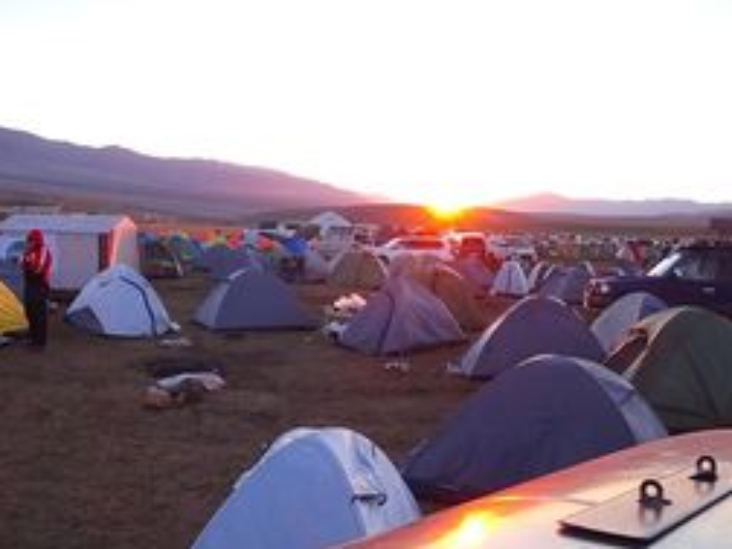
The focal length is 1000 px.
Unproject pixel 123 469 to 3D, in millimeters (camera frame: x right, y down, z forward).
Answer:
(-2321, 1865, 9267)

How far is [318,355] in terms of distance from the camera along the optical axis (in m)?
16.9

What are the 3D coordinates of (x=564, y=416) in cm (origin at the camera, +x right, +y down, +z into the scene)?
(153, 112, 799)

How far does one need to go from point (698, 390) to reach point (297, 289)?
2000 centimetres

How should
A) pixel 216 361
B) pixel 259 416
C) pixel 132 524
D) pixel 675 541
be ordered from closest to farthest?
pixel 675 541 < pixel 132 524 < pixel 259 416 < pixel 216 361

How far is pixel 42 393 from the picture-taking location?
41.7ft

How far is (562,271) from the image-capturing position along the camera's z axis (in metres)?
27.0

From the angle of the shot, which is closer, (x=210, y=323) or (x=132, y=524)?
(x=132, y=524)

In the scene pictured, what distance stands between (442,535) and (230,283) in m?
18.0

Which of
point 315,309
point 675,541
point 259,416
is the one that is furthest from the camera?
point 315,309

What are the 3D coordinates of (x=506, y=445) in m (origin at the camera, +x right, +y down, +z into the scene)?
(1.11, 1.38, 8.11)

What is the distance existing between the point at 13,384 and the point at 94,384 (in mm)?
1106

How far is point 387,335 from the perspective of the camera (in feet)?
56.8

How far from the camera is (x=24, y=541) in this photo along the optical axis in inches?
283

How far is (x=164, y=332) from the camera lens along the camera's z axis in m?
18.5

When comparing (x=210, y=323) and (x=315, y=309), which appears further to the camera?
(x=315, y=309)

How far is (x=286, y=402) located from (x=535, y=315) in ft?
12.2

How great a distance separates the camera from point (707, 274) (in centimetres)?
1808

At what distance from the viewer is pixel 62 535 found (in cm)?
733

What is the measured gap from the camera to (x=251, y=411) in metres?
12.2

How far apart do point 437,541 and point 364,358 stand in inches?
583

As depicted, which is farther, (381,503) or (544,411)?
(544,411)

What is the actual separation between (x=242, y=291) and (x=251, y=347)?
251 cm
